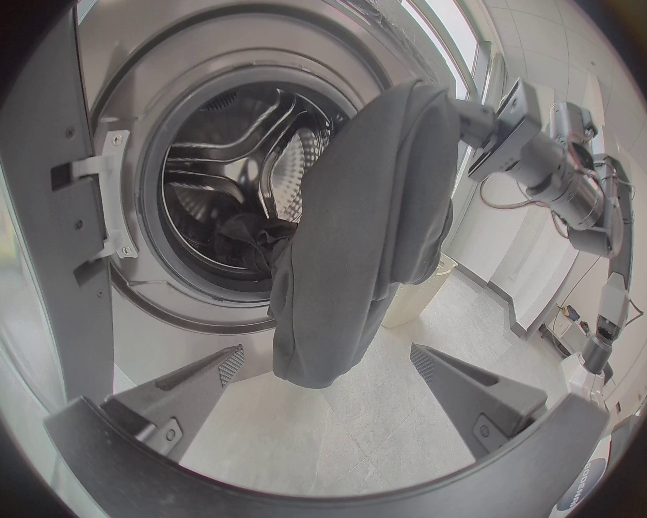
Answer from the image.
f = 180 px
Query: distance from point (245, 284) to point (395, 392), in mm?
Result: 517
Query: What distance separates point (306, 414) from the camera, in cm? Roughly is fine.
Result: 33
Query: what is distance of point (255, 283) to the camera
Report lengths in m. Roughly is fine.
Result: 0.30
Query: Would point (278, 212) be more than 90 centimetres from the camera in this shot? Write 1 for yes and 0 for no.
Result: 0
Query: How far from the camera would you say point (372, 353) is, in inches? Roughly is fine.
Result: 22
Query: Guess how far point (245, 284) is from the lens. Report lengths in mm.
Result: 291
